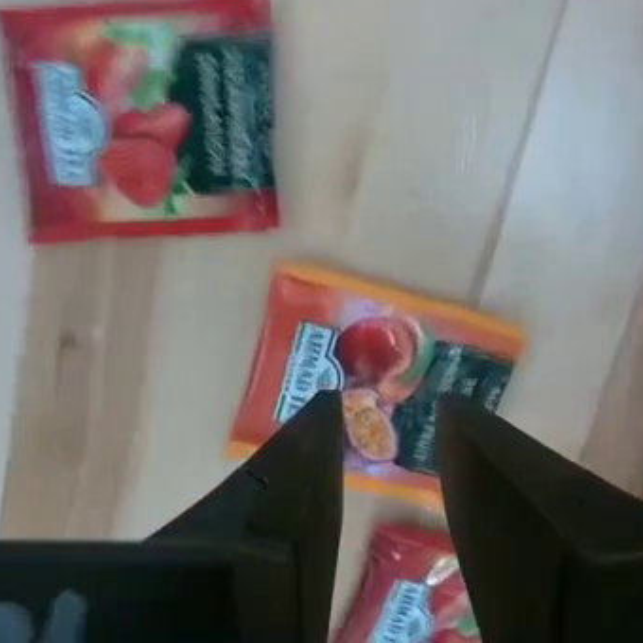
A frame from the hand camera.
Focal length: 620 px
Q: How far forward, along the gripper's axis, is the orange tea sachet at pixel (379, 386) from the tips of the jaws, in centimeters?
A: 6.8
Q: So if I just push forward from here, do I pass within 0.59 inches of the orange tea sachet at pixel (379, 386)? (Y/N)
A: N
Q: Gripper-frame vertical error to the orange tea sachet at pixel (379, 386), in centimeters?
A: 3.1 down
